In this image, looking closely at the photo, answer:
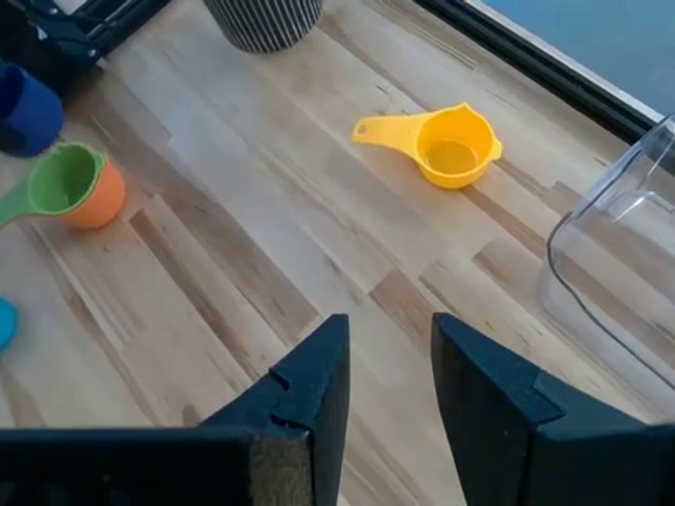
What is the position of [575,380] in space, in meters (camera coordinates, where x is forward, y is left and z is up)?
(0.366, -0.196, -0.104)

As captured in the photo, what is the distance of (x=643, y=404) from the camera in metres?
0.351

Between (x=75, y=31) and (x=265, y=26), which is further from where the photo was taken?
(x=75, y=31)

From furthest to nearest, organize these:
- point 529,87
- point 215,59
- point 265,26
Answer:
point 215,59 → point 265,26 → point 529,87

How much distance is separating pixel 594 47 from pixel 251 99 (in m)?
1.345

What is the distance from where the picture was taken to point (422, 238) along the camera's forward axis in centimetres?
43.1

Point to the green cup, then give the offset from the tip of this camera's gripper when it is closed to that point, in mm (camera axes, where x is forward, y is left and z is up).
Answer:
(63, 180), offset (381, 304, 96)

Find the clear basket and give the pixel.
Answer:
(653,267)

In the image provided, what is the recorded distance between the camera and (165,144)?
0.530 metres

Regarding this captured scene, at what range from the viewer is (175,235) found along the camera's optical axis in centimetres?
48.8

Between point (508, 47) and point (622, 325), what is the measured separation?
296 mm

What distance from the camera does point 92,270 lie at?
0.496 metres

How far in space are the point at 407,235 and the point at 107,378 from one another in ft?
1.070

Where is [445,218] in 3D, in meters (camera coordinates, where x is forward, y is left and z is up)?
(0.433, -0.103, 0.033)

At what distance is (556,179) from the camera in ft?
1.381

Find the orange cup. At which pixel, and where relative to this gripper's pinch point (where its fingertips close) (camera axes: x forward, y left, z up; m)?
(101,200), offset (0.365, 0.256, 0.073)

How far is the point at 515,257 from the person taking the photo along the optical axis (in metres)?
0.407

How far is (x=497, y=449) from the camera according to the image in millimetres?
69

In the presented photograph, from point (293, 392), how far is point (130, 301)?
459 mm

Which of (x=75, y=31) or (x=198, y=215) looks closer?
(x=198, y=215)
